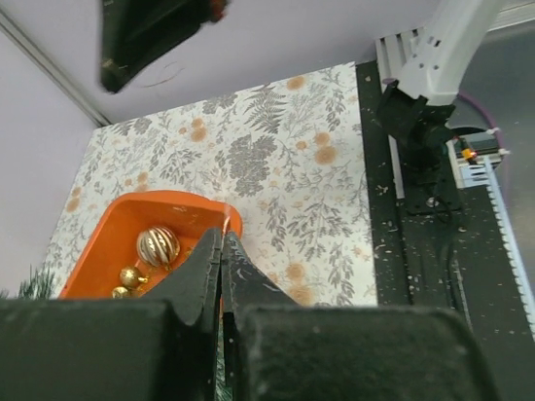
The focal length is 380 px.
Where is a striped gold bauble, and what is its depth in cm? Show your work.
Pixel: (158, 242)
Edges: (138, 236), (176, 255)
Size in pixels = √((176 - 138)² + (255 - 236)²) = 42 px
Real size ≈ 7.3 cm
Distance from the camera = focal length · real size / size in pixels = 380 · 7.3 / 42 = 66.0 cm
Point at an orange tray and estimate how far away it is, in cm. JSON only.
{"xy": [188, 213], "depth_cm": 62.8}
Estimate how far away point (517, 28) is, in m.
0.647
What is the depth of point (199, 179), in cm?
77.9
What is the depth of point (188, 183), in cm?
78.8
